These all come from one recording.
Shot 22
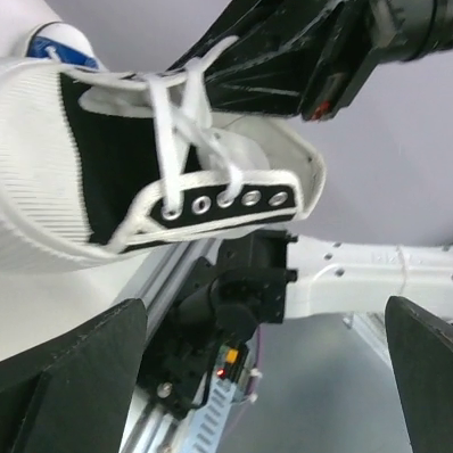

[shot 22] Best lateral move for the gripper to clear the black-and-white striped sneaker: right.
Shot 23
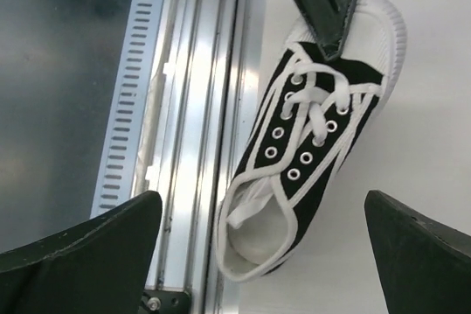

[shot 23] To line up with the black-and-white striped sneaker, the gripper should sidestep right.
